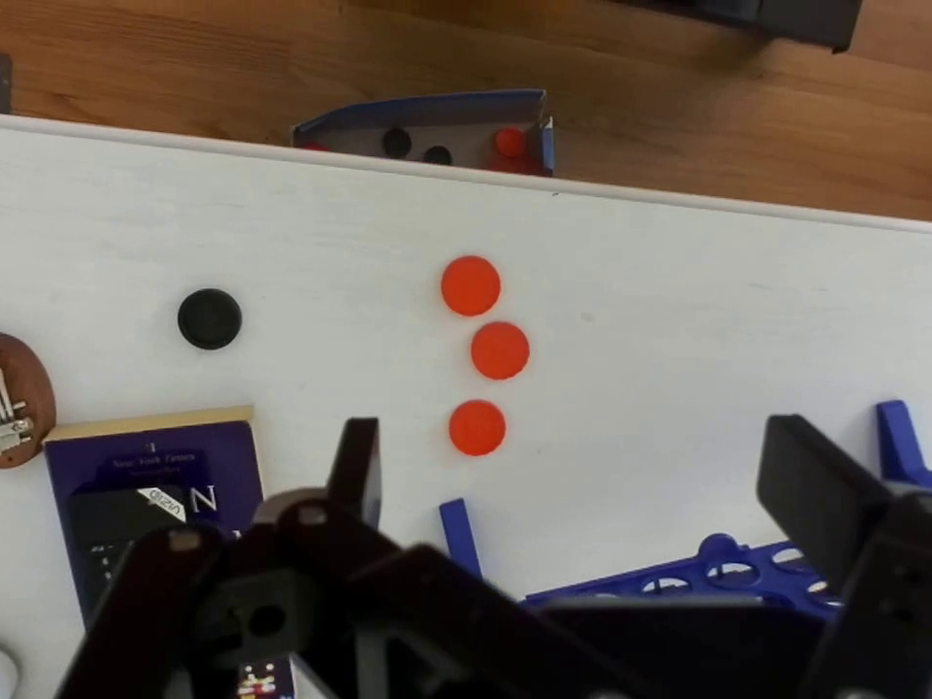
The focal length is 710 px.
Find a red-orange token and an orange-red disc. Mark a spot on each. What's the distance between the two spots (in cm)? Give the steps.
Red-orange token: pixel (478, 420), depth: about 39.9 cm
Orange-red disc: pixel (499, 343), depth: about 38.9 cm
Difference in the image plane: about 4.5 cm
Depth difference = 39.9 - 38.9 = 1.0 cm
Total distance = sqrt(difference in the image plane^2 + depth difference^2) = sqrt(4.5^2 + 1.0^2) = 4.6 cm
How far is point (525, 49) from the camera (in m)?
0.95
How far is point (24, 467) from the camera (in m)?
0.38
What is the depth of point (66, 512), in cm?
34.0
